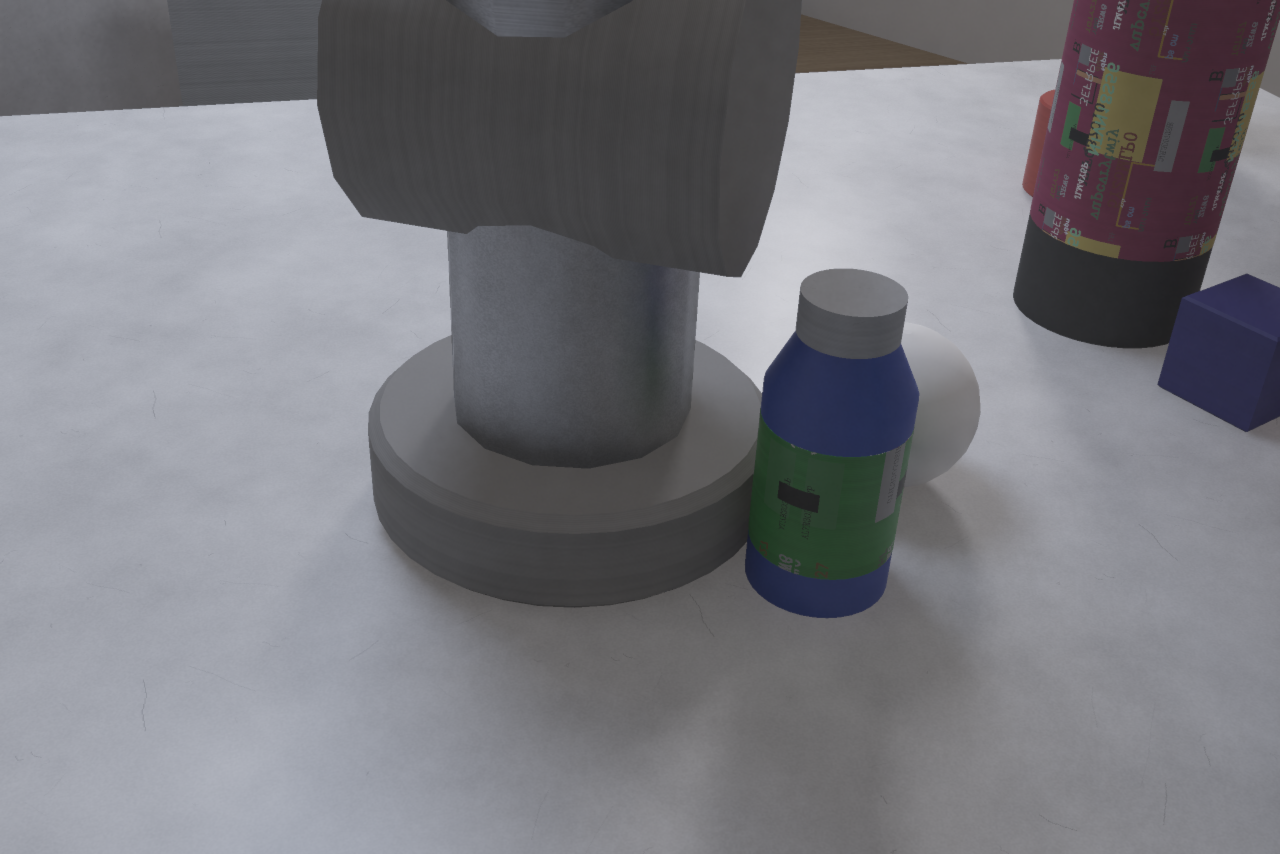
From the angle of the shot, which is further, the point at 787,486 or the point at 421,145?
the point at 787,486

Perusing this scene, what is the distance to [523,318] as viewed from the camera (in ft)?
1.254

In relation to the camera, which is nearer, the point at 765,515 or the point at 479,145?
the point at 479,145

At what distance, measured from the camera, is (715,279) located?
0.600m

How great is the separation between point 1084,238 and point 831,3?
4.075 meters

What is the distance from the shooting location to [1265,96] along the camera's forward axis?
855 mm

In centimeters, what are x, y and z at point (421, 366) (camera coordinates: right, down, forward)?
(-7.4, -2.1, 45.6)

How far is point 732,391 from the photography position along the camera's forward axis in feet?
1.475

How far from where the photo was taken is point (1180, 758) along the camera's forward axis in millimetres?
363

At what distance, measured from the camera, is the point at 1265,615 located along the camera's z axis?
41.5 centimetres

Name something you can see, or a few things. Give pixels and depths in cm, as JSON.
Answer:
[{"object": "bottle", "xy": [833, 448], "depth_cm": 37.4}]

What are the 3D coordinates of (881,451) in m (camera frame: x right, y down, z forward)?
(0.068, 0.007, 0.377)

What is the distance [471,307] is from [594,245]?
0.048 metres

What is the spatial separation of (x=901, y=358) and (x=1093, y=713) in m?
0.114

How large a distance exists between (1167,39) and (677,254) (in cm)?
24.8

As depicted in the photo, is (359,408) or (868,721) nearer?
(868,721)

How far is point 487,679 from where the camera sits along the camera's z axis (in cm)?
37.8

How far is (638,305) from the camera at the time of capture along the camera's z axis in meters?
0.384
